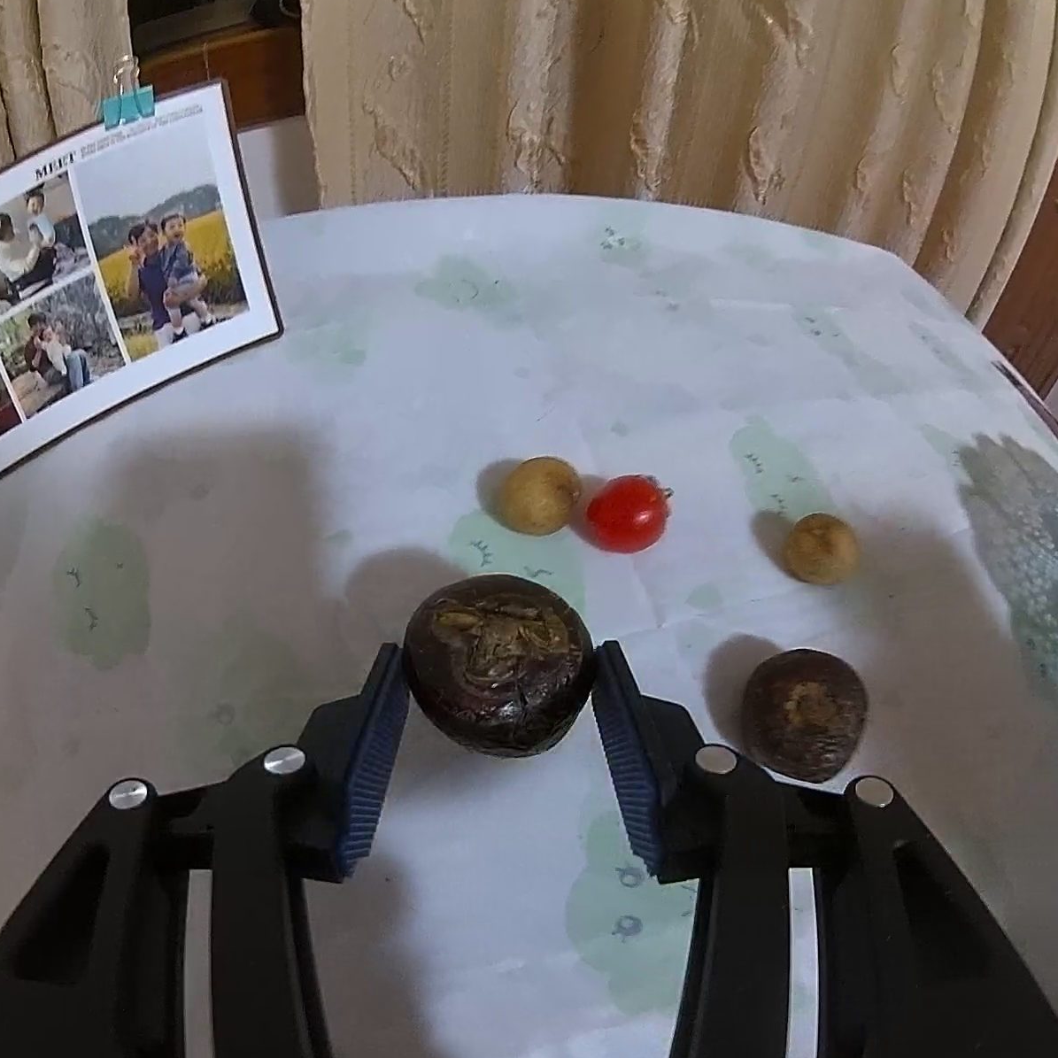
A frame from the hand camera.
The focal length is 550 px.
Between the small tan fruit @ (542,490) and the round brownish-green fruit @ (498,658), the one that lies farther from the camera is the small tan fruit.
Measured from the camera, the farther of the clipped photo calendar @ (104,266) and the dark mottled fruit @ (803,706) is the clipped photo calendar.
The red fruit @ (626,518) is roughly 28 mm across.
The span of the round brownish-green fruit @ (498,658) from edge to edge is 41 mm.
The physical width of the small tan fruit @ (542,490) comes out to 25 mm.
